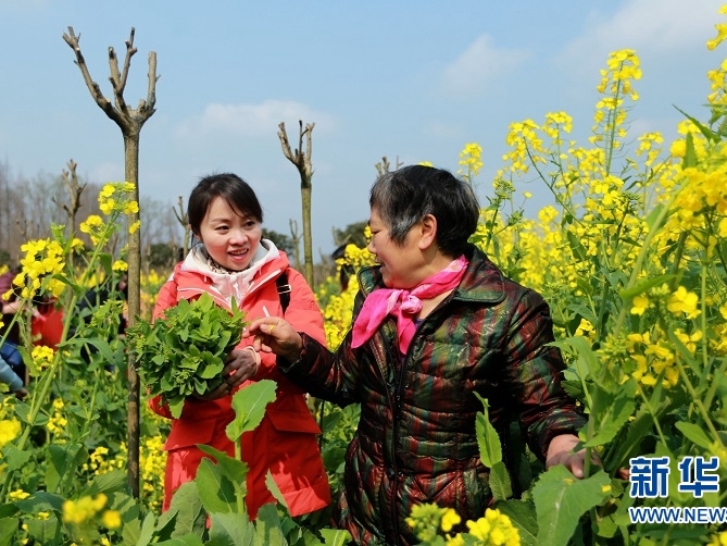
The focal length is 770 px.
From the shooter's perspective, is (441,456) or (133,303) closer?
(441,456)

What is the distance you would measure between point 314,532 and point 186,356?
87cm

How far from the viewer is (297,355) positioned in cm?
204

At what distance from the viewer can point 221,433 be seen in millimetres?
2204

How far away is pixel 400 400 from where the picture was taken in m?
1.86

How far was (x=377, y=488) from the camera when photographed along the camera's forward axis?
74.7 inches

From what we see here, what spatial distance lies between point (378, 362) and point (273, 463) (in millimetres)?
514

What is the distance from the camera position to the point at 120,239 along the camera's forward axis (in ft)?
13.7

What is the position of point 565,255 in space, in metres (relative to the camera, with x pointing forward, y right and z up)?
(3.01, 0.79, 0.07)

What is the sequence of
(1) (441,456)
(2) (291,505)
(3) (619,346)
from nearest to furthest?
(3) (619,346) < (1) (441,456) < (2) (291,505)

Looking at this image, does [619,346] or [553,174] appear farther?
[553,174]

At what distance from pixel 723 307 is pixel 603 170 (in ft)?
4.59

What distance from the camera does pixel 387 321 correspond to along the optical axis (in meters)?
1.93

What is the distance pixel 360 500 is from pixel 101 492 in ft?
2.25

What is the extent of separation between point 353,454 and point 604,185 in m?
0.99

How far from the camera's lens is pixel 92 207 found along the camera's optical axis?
26.0 meters

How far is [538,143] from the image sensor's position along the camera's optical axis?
2762mm

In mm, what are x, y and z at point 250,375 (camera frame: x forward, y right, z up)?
(2049, -299, -272)

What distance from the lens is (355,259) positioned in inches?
159

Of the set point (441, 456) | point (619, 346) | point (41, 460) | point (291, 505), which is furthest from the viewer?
point (41, 460)

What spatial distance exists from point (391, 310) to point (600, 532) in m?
0.73

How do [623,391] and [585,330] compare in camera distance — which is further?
[585,330]

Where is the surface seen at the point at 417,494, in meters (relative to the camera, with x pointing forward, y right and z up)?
(1.82, 0.13, -0.52)
